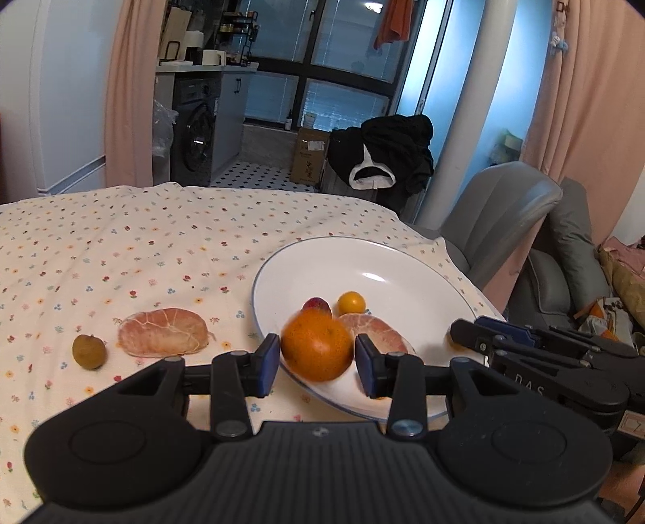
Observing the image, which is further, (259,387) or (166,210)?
(166,210)

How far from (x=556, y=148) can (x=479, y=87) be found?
381 mm

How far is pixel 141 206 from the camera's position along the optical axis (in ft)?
1.123

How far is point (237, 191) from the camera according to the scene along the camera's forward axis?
17.35 inches

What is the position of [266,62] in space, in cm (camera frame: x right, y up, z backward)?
(-47.5, 182.7, -215.7)

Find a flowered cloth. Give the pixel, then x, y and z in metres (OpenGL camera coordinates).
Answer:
[141,250], at (-0.194, 0.022, -0.286)

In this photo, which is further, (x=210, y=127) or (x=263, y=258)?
(x=210, y=127)

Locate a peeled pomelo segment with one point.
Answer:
(375, 333)

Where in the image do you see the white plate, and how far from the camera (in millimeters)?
[402,273], 311 millimeters

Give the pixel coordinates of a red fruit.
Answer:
(317,304)

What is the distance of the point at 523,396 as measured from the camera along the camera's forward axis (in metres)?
0.062

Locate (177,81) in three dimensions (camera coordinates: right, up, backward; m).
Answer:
(-0.704, 0.927, -1.140)

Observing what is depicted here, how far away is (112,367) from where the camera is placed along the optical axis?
17.6cm

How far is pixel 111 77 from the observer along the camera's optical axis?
68.8 centimetres

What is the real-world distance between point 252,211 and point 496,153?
1138 mm

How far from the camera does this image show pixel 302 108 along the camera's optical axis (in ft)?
7.873

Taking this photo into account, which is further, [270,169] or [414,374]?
[270,169]

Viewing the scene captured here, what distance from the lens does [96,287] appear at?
0.227 meters

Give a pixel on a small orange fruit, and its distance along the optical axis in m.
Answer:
(351, 303), 0.258 m

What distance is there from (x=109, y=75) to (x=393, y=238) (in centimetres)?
108.1

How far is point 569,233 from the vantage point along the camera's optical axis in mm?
962

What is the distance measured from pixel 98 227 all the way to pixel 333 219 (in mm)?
321
